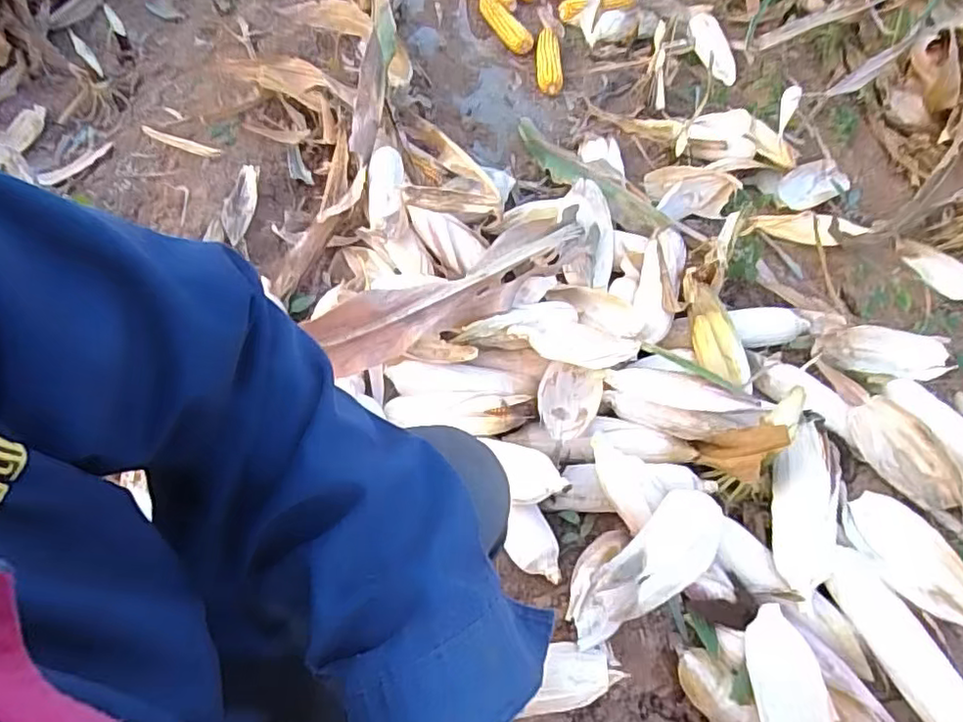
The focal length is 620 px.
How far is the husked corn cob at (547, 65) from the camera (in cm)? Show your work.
Edge pixels: (545, 27), (551, 96)
Real span: about 16.1 cm
Span in pixels = sqrt((551 - 545)^2 + (96 - 27)^2) = 69 px
Distance = focal length * real span / span in pixels = 620 * 16.1 / 69 = 144.7 cm
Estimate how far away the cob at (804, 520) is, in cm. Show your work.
Edge pixels: (804, 418), (804, 600)
Real span: about 22.6 cm
Span in pixels = 600 - 418 = 182 px
Distance = focal length * real span / span in pixels = 620 * 22.6 / 182 = 77.0 cm
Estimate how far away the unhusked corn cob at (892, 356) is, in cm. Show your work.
Edge pixels: (815, 340), (954, 366)
Real span: about 20.7 cm
Span in pixels = sqrt((954 - 815)^2 + (366 - 340)^2) = 141 px
Distance = focal length * real span / span in pixels = 620 * 20.7 / 141 = 91.0 cm
